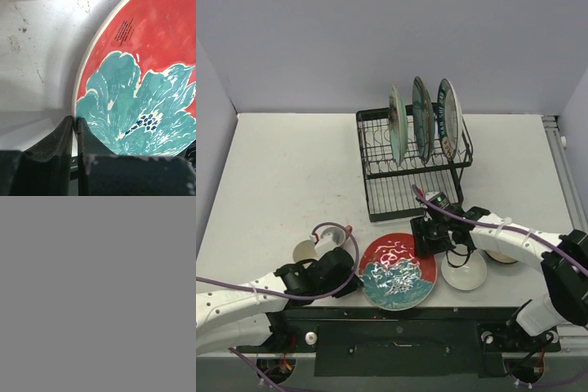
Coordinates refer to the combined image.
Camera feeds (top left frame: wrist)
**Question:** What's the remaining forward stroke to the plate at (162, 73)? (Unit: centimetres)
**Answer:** 5.5

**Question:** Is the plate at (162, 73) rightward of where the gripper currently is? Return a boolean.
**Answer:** True

